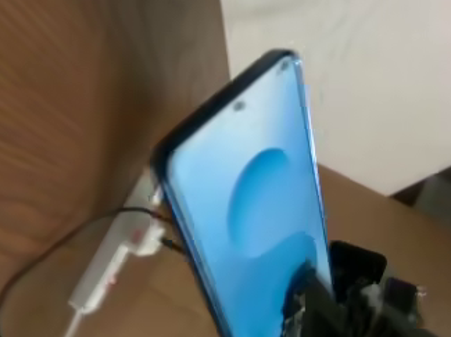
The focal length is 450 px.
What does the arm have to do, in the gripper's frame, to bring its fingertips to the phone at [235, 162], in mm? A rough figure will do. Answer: Right: 21 millimetres, up: 2 millimetres, forward: 68 millimetres
